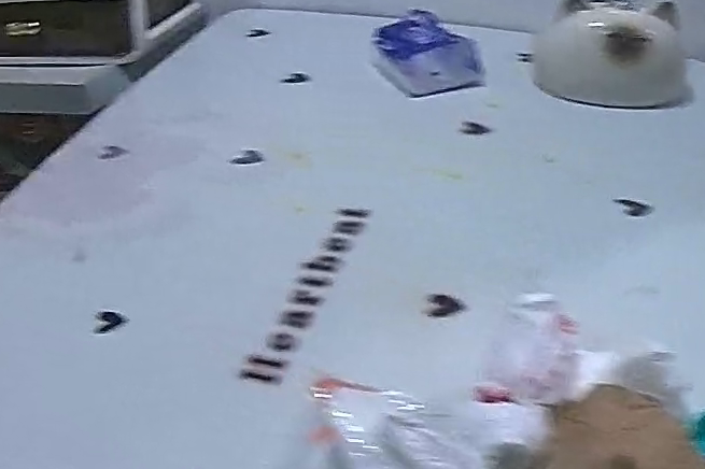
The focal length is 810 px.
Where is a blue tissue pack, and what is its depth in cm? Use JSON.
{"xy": [423, 57], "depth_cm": 85.0}
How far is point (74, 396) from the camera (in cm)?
49.9
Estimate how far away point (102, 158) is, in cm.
74.3
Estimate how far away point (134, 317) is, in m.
0.563
